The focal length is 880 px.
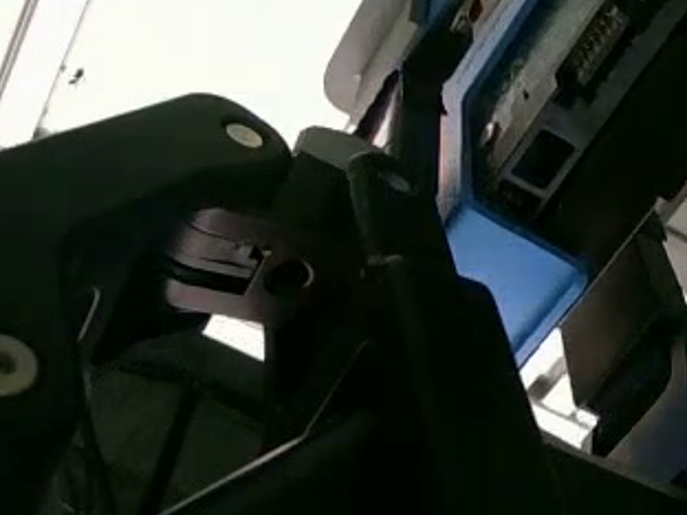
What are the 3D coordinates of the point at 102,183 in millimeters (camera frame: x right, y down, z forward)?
(-24, -7, 91)

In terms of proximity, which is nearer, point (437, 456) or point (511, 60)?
point (437, 456)

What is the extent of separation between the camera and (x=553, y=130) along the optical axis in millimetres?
115

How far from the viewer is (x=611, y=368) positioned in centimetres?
12.4

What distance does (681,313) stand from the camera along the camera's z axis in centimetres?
12.0

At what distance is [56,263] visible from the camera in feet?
0.261

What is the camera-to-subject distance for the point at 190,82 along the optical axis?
28.6cm

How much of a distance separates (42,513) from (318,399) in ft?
0.113

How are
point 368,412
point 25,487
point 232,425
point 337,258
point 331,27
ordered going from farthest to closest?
point 232,425 > point 331,27 > point 337,258 > point 368,412 > point 25,487

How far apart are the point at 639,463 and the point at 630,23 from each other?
5.7 centimetres

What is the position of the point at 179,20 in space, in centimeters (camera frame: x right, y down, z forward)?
(-5.0, -7.3, 27.6)

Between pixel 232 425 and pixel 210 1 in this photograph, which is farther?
pixel 232 425

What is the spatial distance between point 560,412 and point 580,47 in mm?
251

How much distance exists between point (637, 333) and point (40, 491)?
8.3 centimetres

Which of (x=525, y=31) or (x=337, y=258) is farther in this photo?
(x=525, y=31)

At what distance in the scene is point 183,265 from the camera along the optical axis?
0.103 m

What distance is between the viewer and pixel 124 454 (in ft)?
4.446

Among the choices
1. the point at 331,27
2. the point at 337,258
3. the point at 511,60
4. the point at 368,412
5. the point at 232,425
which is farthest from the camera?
the point at 232,425

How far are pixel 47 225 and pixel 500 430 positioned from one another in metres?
0.045

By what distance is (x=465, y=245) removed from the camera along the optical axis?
11.7 centimetres

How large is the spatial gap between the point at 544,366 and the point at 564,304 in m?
0.219

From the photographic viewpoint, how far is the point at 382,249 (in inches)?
3.93

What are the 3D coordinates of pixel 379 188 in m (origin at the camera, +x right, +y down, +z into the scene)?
(0.005, -0.009, 0.112)
